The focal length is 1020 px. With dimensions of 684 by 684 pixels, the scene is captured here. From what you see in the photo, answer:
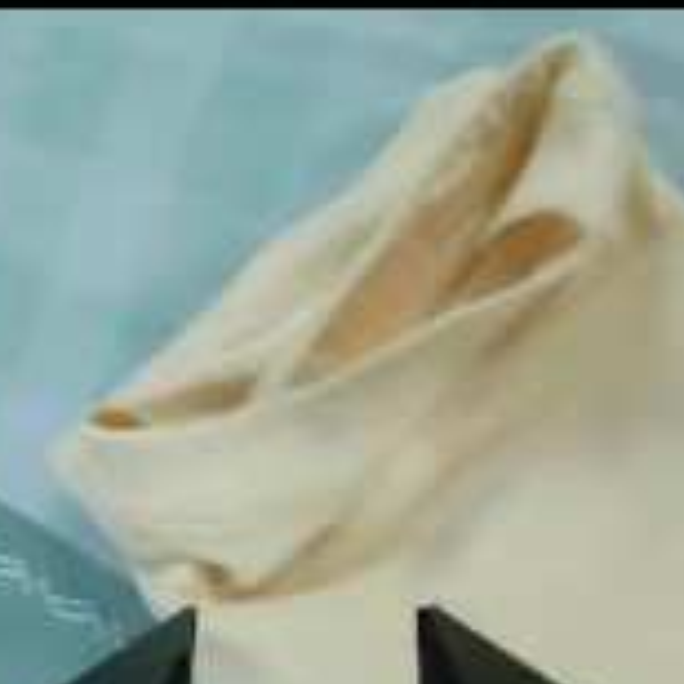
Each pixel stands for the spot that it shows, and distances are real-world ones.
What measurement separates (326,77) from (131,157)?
3.05 inches

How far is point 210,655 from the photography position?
0.962ft

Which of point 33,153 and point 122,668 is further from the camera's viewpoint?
point 33,153

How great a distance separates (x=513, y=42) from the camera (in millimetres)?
286

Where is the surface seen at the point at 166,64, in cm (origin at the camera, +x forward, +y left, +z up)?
(34.9, 5.9, 9.3)

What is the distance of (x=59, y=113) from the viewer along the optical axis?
0.371 m

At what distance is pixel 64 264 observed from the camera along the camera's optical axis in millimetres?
358

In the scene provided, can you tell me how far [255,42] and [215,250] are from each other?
6.7 cm

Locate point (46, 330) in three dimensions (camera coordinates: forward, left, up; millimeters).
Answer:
(358, 104, 4)

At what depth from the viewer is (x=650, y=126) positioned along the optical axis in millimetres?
262

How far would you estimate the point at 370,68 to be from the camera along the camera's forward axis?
30.8 cm

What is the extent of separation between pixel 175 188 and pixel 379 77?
0.255 feet

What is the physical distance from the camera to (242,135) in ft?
1.077

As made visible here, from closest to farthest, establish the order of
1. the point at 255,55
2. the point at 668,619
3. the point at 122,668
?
1. the point at 122,668
2. the point at 668,619
3. the point at 255,55

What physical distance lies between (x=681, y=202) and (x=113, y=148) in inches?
7.58

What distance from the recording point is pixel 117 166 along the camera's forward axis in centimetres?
35.3

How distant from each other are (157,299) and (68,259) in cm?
4.5

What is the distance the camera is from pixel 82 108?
36.6 centimetres

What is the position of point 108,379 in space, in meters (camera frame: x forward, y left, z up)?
(0.340, 0.078, -0.013)

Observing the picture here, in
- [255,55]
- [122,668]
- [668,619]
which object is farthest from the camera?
[255,55]

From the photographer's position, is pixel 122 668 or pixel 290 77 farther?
pixel 290 77

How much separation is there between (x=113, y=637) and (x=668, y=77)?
0.765ft
